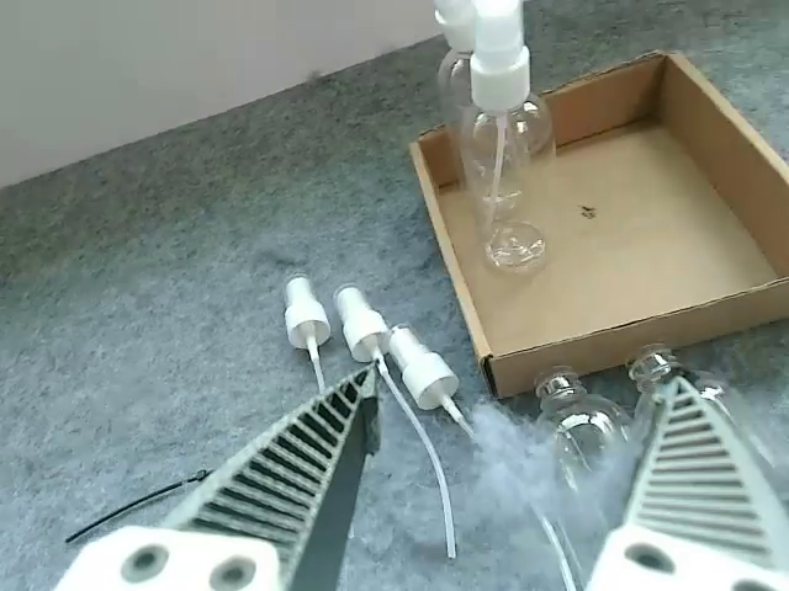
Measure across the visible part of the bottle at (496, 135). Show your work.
Actual span ~ 3.8 cm
Edges: (461, 135), (552, 135)
Span in the image = 552 - 461 = 91 px
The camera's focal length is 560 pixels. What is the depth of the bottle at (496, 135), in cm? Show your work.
Distance = focal length * actual span / span in the image = 560 * 3.8 / 91 = 23.4 cm
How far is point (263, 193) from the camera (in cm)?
38.8
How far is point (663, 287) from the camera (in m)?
0.268
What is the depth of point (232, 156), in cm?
42.1
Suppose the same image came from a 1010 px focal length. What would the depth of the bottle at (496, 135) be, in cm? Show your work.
Distance = focal length * actual span / span in the image = 1010 * 3.8 / 91 = 42.2 cm
